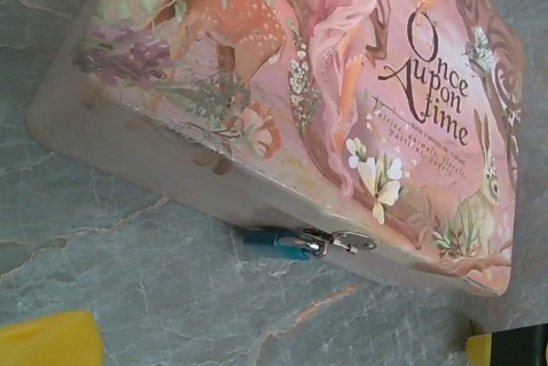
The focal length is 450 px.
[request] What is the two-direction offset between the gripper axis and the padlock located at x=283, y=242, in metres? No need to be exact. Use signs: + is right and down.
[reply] [-0.02, 0.05]
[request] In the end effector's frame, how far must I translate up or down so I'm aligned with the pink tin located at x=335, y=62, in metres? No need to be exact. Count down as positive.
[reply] -0.03
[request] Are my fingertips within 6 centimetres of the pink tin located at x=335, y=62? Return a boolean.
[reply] false
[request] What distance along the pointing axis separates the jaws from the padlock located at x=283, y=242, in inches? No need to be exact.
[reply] 4
